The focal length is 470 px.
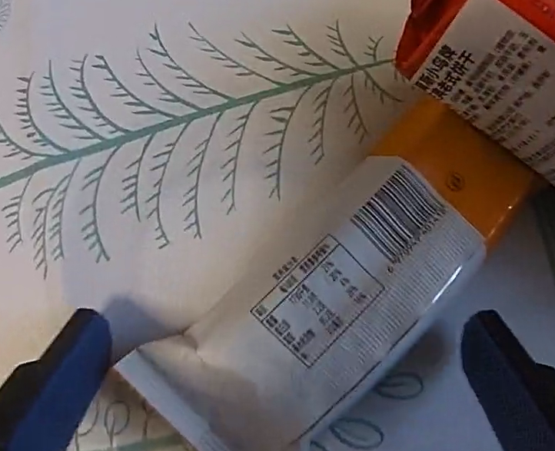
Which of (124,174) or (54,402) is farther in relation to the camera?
(124,174)

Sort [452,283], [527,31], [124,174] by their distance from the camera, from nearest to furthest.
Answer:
[527,31] → [452,283] → [124,174]

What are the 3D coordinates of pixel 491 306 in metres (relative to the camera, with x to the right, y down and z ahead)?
(0.060, 0.024, 0.124)

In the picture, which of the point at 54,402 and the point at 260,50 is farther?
the point at 260,50

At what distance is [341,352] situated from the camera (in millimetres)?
100

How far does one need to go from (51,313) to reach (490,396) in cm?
11.4

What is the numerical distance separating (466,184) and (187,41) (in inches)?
3.41

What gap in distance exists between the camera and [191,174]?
0.411 ft

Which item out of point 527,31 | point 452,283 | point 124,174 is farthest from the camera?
point 124,174

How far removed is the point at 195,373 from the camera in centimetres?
10.2

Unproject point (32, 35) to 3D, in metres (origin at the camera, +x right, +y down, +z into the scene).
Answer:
(-0.079, -0.059, 0.128)

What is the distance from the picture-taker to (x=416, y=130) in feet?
0.363

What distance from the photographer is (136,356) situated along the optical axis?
10.6 centimetres

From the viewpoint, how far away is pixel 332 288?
0.102 m

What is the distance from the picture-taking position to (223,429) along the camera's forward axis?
3.95 inches

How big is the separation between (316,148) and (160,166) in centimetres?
4.3

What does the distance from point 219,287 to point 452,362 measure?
0.220ft

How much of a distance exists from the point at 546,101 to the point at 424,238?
41 millimetres

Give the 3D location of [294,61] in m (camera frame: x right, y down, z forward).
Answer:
(0.005, -0.046, 0.129)

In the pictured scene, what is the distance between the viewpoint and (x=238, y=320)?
10.4 centimetres

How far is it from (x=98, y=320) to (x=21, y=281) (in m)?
0.032

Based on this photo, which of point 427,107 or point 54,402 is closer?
point 54,402

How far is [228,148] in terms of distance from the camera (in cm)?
12.6
